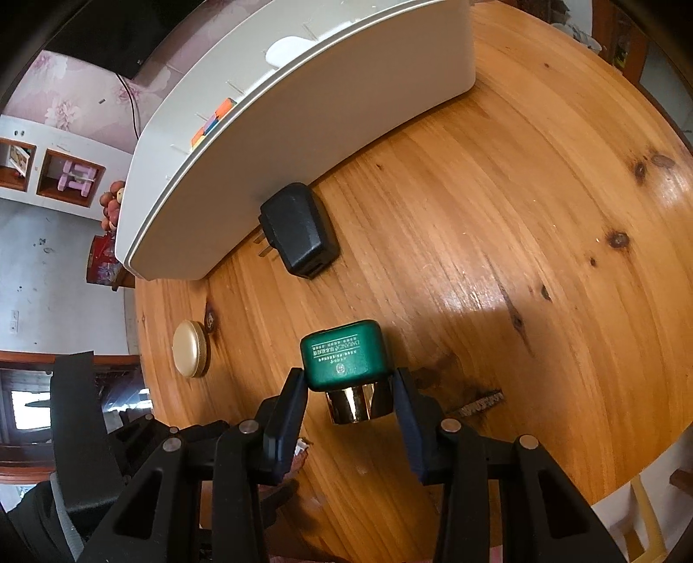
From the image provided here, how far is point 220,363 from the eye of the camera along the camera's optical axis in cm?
20.0

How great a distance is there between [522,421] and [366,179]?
0.165 m

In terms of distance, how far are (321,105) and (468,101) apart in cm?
10.1

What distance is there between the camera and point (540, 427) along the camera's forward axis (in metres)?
0.100

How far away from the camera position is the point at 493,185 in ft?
0.396

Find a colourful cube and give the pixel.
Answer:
(213, 123)

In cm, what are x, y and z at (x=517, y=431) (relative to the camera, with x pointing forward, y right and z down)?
(10.5, 8.4, 6.3)

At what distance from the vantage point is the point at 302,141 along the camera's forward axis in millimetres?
129

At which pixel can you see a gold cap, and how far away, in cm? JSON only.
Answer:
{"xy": [354, 403], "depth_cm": 10.2}

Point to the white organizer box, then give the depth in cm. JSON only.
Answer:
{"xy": [281, 143], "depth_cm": 12.4}

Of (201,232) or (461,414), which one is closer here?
(461,414)

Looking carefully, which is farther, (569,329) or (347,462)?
(347,462)

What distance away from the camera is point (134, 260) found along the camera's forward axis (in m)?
0.139

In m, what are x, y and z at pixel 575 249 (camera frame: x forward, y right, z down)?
(0.099, 0.115, -0.029)

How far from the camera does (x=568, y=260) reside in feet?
0.331

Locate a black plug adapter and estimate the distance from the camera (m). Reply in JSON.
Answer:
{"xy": [299, 230], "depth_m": 0.145}

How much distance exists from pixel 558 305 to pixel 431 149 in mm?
114

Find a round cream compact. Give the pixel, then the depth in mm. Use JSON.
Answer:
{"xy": [190, 349], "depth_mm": 199}

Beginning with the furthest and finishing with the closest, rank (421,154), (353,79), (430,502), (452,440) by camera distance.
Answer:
(421,154), (430,502), (353,79), (452,440)

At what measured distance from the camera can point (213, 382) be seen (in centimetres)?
20.2

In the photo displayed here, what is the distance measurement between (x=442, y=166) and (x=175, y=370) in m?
0.301

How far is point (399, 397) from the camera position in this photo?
9.5 centimetres
